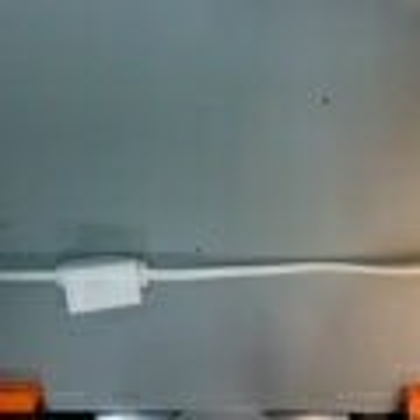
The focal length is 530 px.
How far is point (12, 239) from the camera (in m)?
0.34
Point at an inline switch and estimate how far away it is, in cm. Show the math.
Location: (99, 281)
Edge pixels: (65, 288), (145, 276)
Apparent size = sqrt((145 - 65)^2 + (288 - 276)^2) = 81 px
Real size: about 4.9 cm
Depth = focal length * real size / apparent size = 530 * 4.9 / 81 = 32.1 cm
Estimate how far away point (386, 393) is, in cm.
38.7
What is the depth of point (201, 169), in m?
0.33
